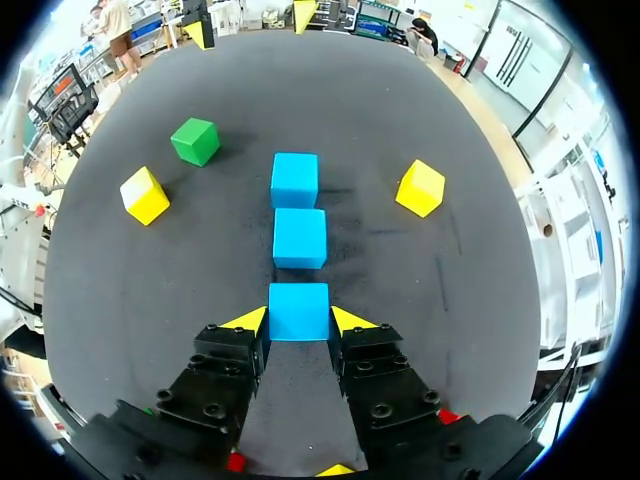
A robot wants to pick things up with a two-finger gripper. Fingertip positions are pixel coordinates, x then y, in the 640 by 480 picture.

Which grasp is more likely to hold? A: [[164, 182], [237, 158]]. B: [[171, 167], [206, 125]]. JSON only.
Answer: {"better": "B", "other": "slips"}

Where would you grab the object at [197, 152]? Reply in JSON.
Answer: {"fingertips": [[166, 158], [233, 135]]}

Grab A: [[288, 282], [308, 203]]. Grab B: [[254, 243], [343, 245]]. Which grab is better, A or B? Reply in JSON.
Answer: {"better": "B", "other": "blocked"}

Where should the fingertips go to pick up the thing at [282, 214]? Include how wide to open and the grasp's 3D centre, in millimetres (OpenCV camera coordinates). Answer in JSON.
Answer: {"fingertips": [[260, 244], [338, 246]], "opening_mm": 52, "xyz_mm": [-5, 8, 140]}

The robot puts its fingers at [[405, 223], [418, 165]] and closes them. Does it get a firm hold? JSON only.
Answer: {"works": true}

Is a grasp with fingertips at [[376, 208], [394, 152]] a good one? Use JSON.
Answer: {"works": false, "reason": "misses"}

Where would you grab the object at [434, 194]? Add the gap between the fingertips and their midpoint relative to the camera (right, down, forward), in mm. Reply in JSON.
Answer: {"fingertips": [[390, 178], [439, 208]], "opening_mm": 53, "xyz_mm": [95, -34, 163]}

